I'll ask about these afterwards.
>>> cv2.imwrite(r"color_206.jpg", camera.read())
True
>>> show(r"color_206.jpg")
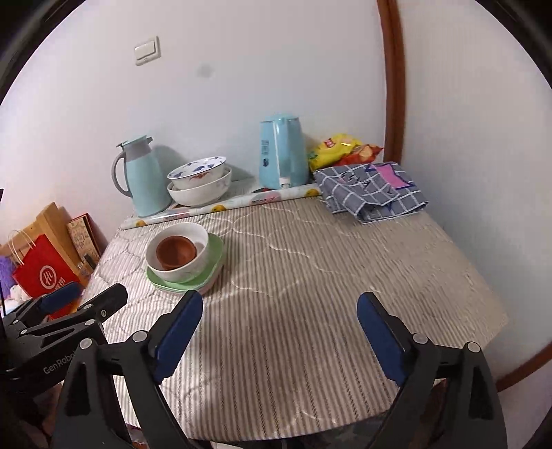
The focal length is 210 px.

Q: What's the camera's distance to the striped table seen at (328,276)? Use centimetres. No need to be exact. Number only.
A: 35
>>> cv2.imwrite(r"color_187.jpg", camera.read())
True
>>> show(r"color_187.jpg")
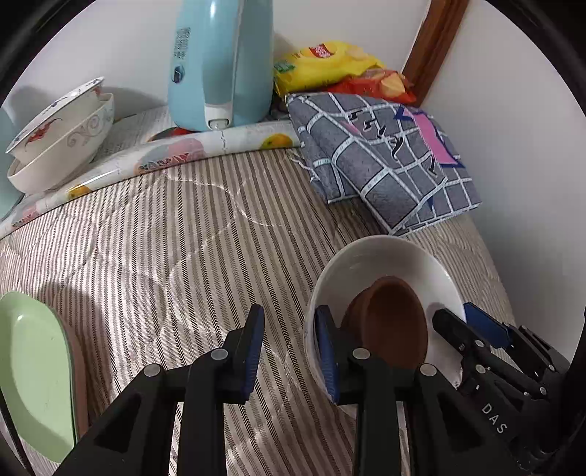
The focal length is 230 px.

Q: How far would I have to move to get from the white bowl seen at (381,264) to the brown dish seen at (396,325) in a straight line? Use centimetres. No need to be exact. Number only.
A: 5
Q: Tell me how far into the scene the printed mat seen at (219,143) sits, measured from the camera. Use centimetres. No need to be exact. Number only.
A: 21
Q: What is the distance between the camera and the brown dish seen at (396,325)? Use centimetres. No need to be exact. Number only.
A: 14
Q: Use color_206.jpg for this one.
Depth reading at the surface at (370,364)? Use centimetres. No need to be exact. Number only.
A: 23
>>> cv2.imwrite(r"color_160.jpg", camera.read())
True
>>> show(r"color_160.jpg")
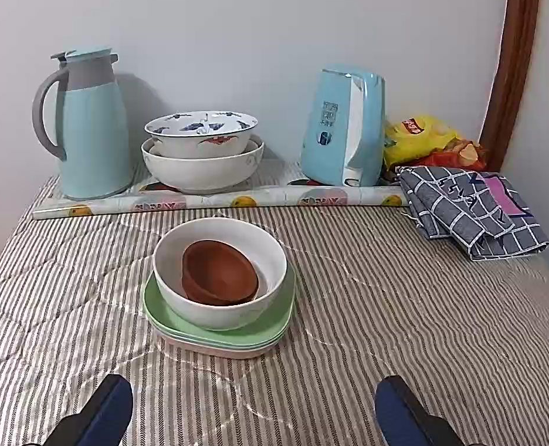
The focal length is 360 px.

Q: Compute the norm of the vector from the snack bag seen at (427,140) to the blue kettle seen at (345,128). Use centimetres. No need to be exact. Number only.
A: 20
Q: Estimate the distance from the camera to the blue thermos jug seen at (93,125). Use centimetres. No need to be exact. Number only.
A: 48
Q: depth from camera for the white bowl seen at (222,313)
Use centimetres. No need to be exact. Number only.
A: 28
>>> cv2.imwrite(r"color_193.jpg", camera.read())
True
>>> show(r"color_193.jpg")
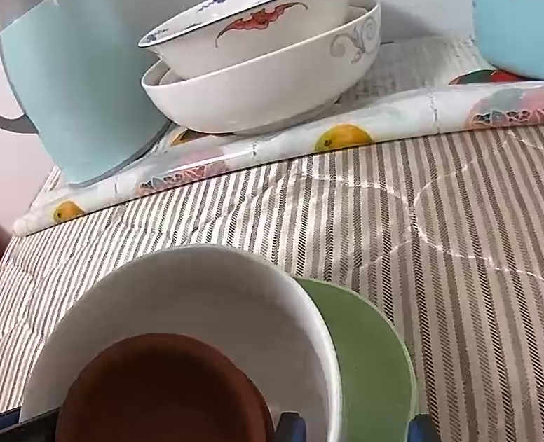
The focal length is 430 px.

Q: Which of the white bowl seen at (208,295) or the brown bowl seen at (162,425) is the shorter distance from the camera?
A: brown bowl
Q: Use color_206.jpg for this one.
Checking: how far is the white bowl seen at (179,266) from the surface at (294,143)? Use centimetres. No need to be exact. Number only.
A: 41
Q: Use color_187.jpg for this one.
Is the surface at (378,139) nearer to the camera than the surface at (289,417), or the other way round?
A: surface at (289,417)
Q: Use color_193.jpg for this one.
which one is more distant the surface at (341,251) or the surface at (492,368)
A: surface at (341,251)
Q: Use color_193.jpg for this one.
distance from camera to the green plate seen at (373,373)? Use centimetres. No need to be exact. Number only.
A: 14
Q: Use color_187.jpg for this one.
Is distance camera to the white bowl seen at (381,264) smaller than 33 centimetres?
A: yes
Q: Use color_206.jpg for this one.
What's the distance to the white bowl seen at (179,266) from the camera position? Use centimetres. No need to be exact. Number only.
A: 32
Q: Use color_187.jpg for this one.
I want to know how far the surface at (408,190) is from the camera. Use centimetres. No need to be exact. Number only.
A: 17
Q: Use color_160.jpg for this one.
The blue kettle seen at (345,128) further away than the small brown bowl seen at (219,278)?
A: yes
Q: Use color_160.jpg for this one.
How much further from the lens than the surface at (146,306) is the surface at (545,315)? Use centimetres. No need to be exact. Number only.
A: 10
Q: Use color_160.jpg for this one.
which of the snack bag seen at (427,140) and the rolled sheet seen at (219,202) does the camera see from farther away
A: snack bag
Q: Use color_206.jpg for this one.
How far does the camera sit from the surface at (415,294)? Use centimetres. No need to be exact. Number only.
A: 30
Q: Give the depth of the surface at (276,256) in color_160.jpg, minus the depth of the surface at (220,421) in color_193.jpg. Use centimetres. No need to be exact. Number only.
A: 22
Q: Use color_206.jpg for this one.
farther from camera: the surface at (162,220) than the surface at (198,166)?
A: no
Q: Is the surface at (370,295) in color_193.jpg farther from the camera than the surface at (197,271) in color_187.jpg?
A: yes
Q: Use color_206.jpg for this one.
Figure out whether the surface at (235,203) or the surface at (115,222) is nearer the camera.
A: surface at (235,203)
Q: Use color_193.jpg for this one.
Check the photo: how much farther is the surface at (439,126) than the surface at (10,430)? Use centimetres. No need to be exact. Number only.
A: 15
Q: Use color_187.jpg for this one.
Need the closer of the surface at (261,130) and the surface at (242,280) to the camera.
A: surface at (242,280)
